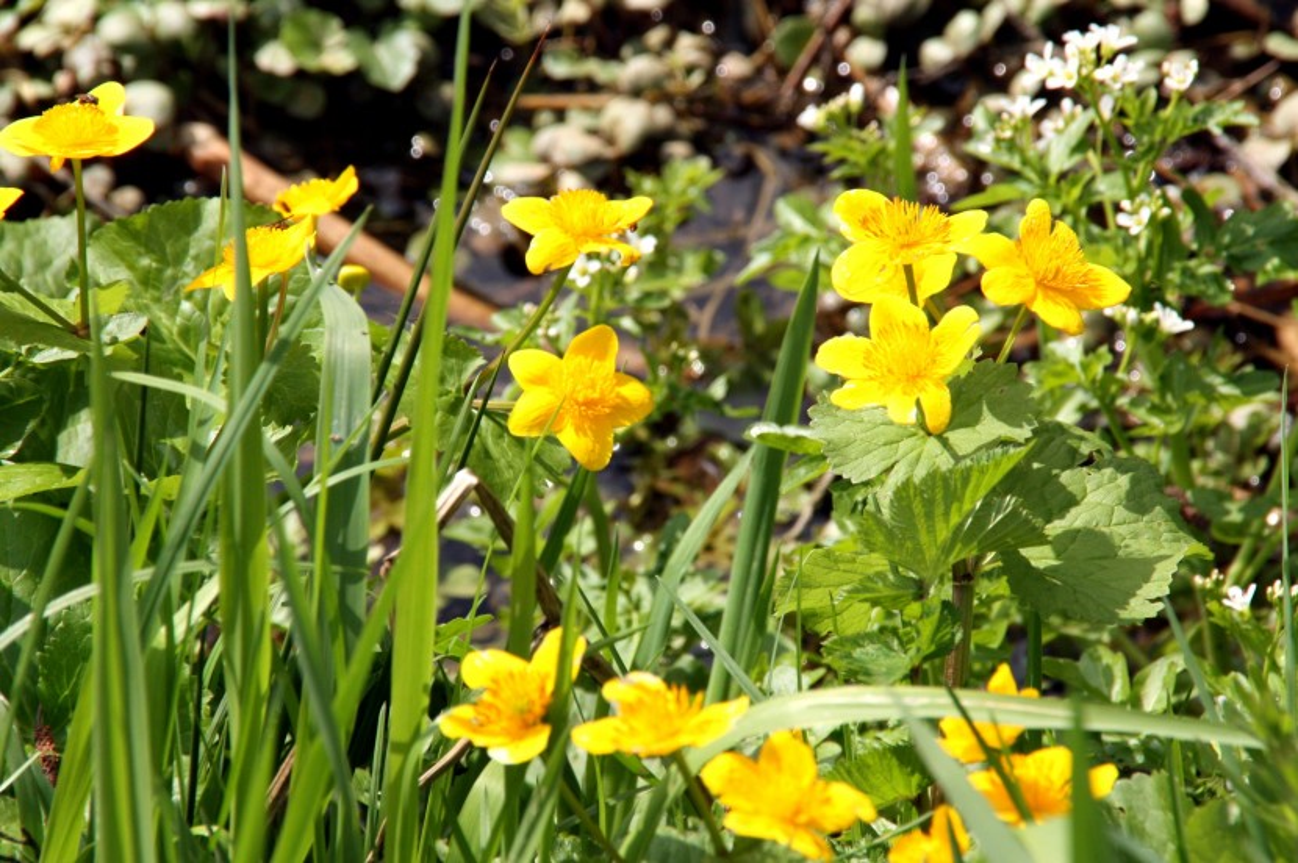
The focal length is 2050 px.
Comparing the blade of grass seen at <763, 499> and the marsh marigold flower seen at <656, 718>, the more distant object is the blade of grass.
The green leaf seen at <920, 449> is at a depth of 52.9 centimetres.
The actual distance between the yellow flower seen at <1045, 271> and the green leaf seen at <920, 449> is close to 5.6 centimetres.
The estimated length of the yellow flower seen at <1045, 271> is 4.0 centimetres.
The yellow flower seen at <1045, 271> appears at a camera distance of 52.6 centimetres.
